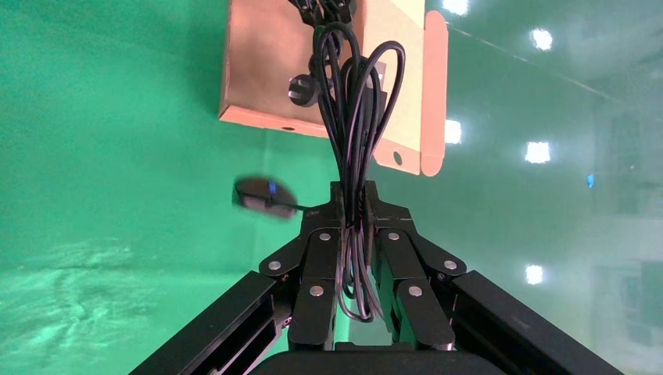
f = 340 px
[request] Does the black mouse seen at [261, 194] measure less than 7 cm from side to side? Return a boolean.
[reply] True
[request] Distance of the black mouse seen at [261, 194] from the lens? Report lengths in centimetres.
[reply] 46.1 cm.
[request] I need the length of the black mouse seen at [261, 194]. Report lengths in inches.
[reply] 3.5 in.
